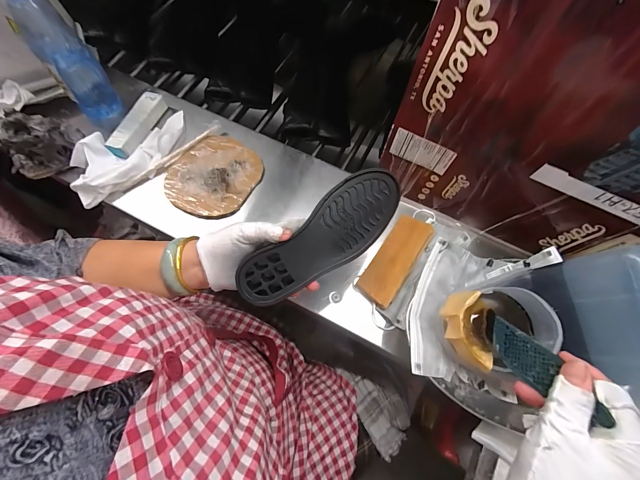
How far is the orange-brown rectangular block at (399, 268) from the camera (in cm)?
43.1
